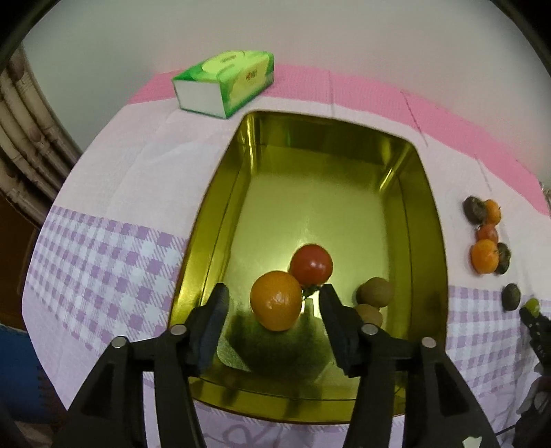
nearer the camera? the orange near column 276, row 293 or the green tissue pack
Of the green tissue pack and the orange near column 276, row 293, the one nearer the lens is the orange.
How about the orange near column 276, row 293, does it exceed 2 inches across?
No
